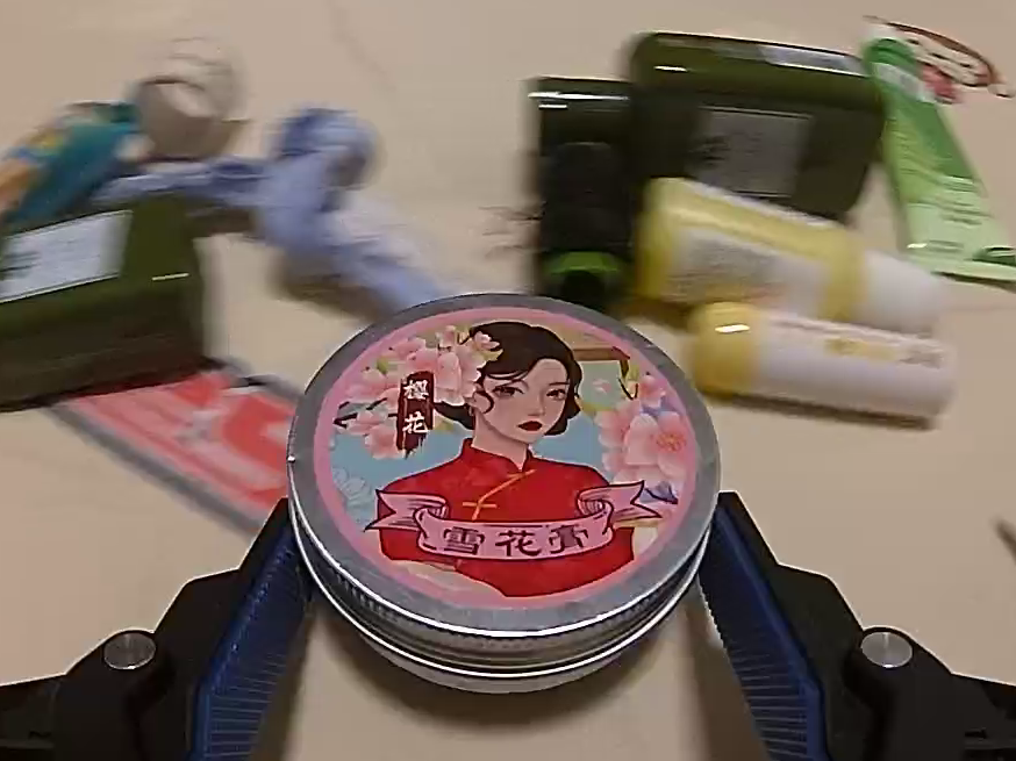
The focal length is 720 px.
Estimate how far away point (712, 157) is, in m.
0.19
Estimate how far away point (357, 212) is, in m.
0.16
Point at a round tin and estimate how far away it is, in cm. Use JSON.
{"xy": [499, 462], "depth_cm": 10.4}
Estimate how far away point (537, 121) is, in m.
0.19
